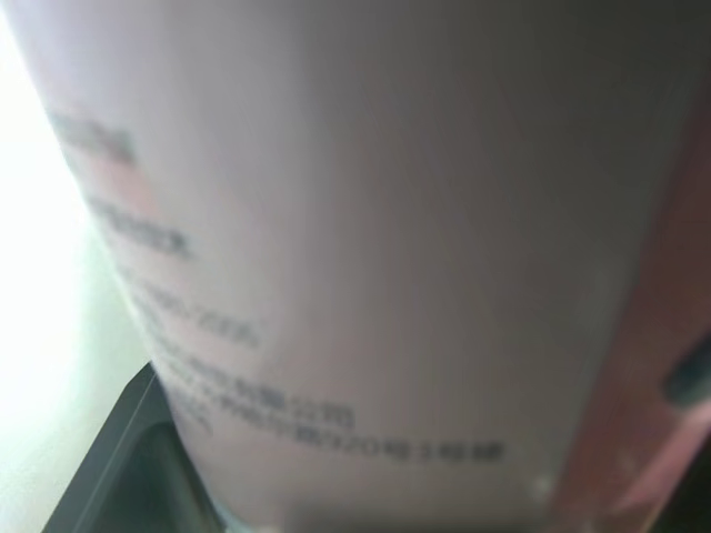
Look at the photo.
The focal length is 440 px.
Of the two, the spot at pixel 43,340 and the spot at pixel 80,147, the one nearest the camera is the spot at pixel 80,147.
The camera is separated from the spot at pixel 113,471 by five centimetres.
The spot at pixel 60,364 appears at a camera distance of twelve centimetres.
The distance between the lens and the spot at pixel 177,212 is five centimetres.
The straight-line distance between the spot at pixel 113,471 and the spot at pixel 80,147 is four centimetres.
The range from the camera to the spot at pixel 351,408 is five centimetres.
